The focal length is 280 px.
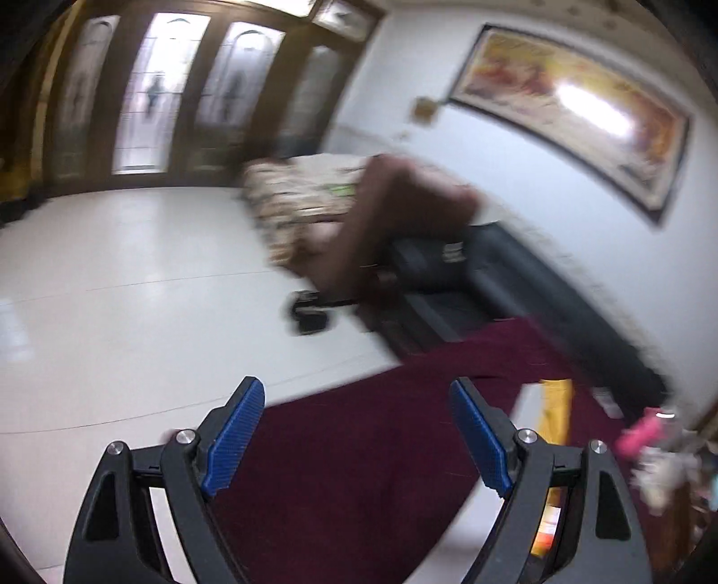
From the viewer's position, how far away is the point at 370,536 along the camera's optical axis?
0.17 m

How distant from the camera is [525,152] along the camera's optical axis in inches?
55.42

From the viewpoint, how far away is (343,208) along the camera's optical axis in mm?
1720

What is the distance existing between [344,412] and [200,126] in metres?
2.69

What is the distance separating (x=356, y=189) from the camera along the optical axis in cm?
127.8

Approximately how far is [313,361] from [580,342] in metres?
1.46

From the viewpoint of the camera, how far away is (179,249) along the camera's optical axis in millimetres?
1463

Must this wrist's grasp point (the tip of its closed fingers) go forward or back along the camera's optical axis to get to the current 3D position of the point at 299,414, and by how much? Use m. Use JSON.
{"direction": "forward", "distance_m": 0.121}

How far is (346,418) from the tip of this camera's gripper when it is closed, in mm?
161

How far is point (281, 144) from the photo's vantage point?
2496 mm

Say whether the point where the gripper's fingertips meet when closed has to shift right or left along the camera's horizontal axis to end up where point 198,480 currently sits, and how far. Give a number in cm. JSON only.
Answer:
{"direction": "left", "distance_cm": 4.5}

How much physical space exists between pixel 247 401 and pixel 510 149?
2.09 m

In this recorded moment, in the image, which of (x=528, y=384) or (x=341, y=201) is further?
(x=341, y=201)

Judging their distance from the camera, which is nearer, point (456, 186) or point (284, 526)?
point (284, 526)

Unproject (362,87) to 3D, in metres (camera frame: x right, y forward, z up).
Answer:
(0.059, 2.253, 2.254)

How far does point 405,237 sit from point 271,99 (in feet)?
6.67

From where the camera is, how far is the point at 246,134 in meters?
2.17

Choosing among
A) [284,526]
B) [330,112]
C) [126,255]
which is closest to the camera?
[284,526]

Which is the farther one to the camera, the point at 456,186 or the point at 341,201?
the point at 341,201

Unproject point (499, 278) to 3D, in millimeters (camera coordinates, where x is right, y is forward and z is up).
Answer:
(841, 1477, 145)

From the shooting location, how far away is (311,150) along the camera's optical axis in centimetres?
276.2

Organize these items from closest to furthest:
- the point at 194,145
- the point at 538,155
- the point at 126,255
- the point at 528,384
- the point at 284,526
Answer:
the point at 284,526
the point at 528,384
the point at 126,255
the point at 538,155
the point at 194,145

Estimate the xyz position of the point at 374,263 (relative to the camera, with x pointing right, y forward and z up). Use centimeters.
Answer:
(9.6, 151.7, 22.0)

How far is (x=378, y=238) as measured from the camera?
1396 mm

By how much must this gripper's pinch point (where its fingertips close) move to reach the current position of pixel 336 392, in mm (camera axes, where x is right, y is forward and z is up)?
(-22, 158, -63)

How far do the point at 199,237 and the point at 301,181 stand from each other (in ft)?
3.05

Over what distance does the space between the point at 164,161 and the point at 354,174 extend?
69.71 inches
